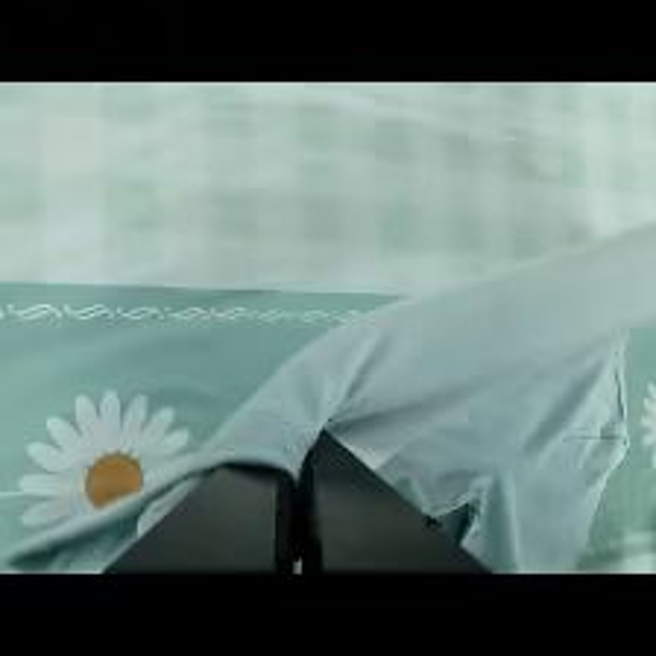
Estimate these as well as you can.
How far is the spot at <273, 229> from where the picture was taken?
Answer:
55.6 cm
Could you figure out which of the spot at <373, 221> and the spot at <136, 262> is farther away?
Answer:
The spot at <373, 221>
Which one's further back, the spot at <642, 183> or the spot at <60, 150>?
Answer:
The spot at <642, 183>
